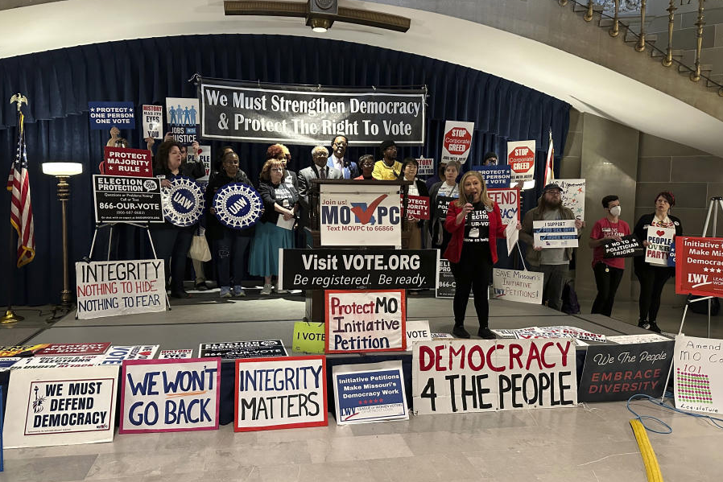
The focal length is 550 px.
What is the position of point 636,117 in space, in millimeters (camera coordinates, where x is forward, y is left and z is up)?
(6423, -3179, 1425)

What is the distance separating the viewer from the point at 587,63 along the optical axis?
5393mm

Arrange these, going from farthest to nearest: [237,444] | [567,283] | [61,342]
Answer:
[567,283] > [61,342] > [237,444]

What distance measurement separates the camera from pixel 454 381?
3.18 m

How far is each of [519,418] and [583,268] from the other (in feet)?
14.9

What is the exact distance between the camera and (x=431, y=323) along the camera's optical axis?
14.2 ft

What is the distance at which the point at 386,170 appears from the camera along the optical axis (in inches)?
224

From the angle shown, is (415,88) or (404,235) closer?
(404,235)

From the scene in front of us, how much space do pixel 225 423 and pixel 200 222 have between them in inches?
116

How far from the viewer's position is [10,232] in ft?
17.6

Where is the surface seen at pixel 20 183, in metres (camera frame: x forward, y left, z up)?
(4.97, 3.11, 0.52)

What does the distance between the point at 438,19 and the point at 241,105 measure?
2.18m

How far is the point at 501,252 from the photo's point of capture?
22.8ft

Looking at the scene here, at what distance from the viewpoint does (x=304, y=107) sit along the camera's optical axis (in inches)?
237

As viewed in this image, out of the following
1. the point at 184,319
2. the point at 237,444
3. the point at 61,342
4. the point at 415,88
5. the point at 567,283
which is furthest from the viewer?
the point at 415,88

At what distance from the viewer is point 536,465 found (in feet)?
8.38

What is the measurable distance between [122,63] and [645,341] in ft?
18.0

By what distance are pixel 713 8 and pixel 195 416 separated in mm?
7151

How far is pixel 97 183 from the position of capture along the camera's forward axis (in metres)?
4.63

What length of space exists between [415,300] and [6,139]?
173 inches

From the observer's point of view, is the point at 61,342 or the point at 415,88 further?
the point at 415,88

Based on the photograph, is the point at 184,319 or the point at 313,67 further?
the point at 313,67

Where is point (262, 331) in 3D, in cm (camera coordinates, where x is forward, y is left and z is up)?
(392, 71, -65)
